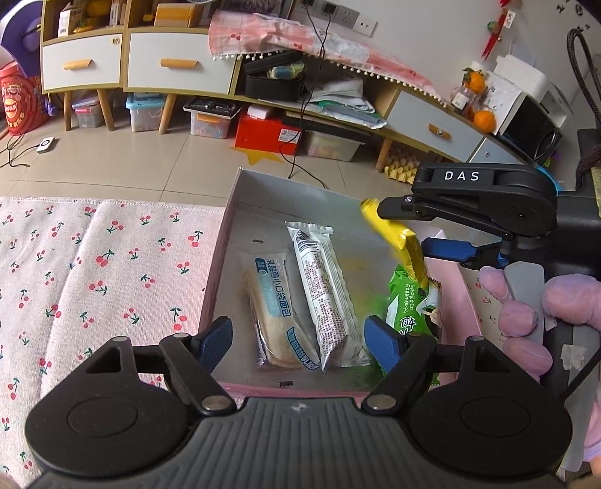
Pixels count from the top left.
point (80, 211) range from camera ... 0.212 m
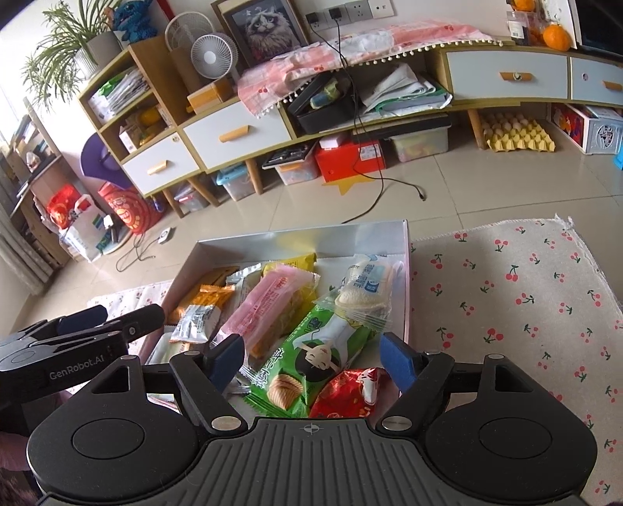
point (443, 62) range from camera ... 0.614 m
